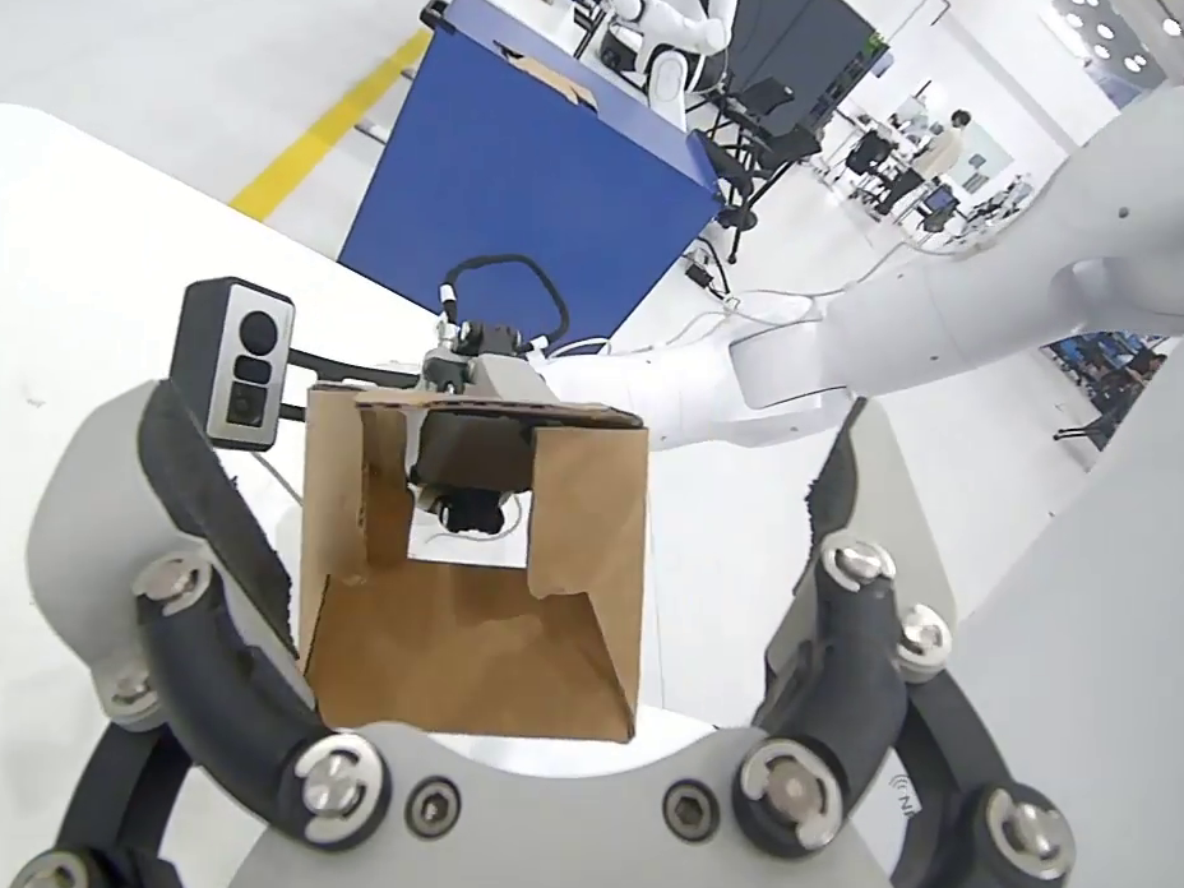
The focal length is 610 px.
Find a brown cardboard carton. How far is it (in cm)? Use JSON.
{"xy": [447, 648], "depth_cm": 14.7}
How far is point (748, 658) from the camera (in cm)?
160.7
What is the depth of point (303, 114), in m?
2.114
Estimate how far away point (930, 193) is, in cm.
518.6
